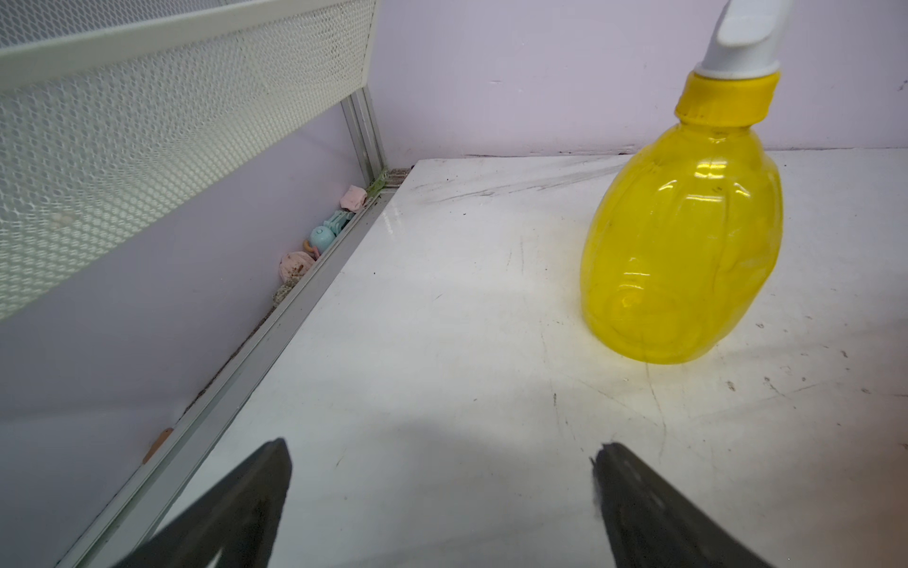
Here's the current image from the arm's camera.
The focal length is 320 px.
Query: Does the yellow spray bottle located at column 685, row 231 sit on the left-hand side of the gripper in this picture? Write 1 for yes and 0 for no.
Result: 0
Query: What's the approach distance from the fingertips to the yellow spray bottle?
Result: Roughly 2.9 inches ahead of the tips.
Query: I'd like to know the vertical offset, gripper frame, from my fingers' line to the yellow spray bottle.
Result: 1.6 inches up.
